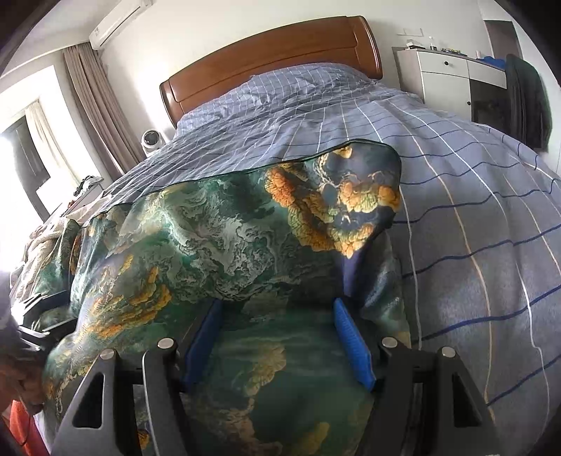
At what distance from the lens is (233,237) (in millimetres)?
142

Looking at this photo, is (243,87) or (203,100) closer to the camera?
(243,87)

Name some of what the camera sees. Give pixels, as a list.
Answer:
- white drawer cabinet (445,77)
- wooden headboard (274,52)
- dark chair (526,102)
- duvet (473,218)

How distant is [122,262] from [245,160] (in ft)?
0.917

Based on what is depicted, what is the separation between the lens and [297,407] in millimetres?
69

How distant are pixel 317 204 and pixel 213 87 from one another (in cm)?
174.9

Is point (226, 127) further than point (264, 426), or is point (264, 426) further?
point (226, 127)

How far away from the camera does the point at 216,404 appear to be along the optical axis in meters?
0.072

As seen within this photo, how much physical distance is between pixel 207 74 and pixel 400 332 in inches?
74.01

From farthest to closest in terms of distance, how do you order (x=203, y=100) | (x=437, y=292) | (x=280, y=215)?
1. (x=203, y=100)
2. (x=280, y=215)
3. (x=437, y=292)

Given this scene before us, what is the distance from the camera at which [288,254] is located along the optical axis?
0.431 ft

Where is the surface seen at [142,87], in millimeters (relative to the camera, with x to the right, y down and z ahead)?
(-1344, -1516, 1375)

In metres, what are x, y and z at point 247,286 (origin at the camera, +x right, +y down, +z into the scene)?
(-0.020, 0.027, 0.129)

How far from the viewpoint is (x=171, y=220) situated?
0.515 feet

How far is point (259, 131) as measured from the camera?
0.527 meters

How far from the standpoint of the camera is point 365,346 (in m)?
0.072

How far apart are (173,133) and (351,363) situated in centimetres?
229.7

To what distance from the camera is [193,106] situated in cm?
142.1
